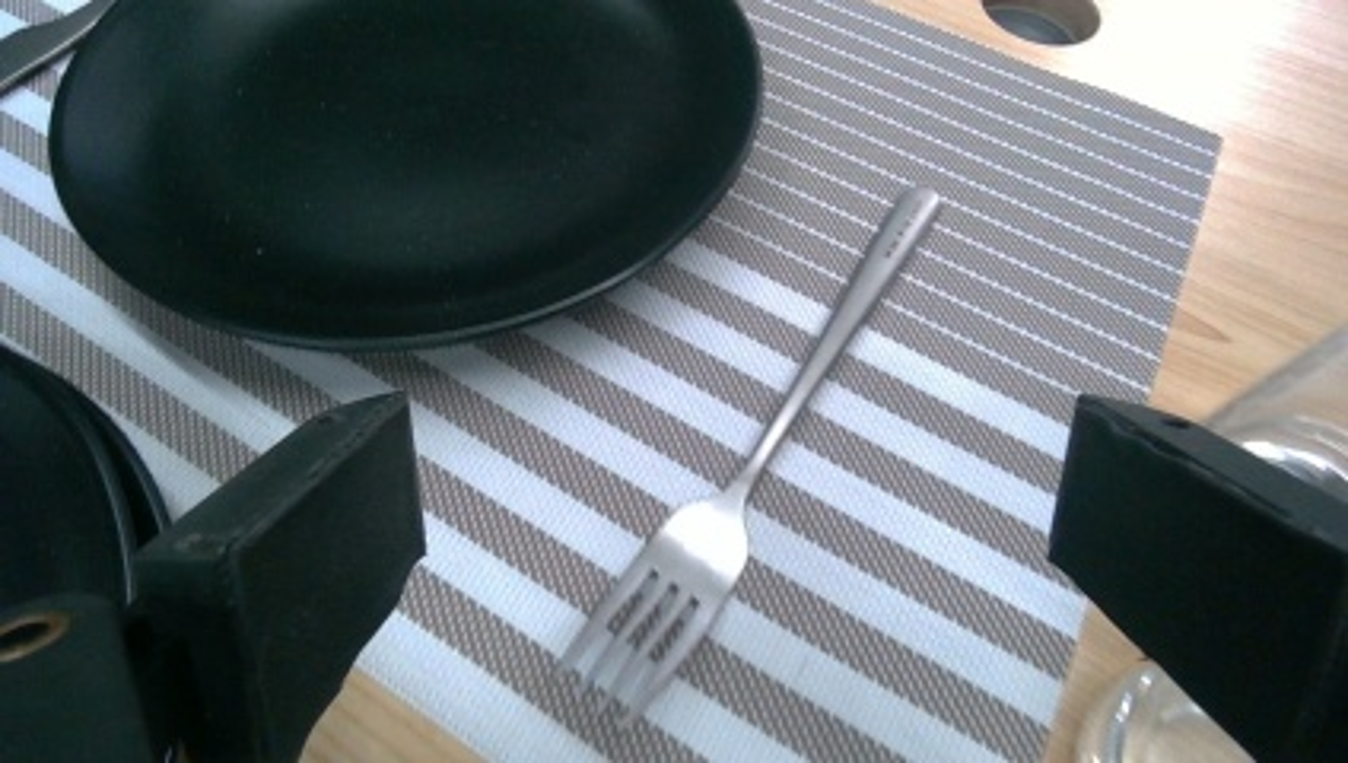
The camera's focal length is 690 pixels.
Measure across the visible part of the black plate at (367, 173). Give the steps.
Real span ≈ 18.8 cm
Opposite edges: (55, 174), (735, 174)
Span in pixels = 735 - 55 = 680 px
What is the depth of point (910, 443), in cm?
19.1
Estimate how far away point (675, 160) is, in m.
0.217
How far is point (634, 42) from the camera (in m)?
0.247
